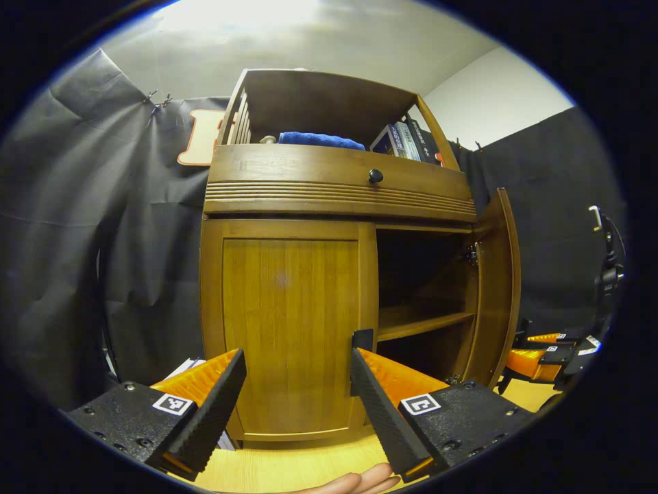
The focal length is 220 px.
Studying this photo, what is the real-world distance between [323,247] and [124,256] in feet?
1.938

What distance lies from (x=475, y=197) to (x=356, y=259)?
1.087 meters

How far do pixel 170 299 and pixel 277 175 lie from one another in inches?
22.38

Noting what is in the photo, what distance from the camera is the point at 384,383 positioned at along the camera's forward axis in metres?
0.094

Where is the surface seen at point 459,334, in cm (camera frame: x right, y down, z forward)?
(32.9, 23.5, 42.9)

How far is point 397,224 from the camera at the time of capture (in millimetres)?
366

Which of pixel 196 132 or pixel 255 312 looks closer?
pixel 255 312

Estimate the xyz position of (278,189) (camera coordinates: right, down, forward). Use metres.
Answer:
(-0.073, -0.098, 0.311)

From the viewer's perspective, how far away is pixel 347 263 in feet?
1.062

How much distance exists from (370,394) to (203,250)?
0.276m

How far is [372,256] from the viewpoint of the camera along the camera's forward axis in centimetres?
33.6

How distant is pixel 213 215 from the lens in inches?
11.12

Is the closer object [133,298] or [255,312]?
[255,312]

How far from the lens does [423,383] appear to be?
88 millimetres

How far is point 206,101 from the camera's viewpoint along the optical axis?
643mm

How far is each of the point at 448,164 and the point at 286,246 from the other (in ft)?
1.581

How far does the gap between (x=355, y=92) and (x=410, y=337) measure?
36.49 inches

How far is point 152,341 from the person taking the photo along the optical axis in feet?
1.495

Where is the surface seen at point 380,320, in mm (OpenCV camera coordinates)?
(123, 188, 471)

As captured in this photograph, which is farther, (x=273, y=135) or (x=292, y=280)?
(x=273, y=135)

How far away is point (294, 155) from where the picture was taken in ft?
1.098

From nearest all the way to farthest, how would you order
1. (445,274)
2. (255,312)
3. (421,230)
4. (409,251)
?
(255,312), (421,230), (445,274), (409,251)

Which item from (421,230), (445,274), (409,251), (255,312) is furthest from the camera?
(409,251)
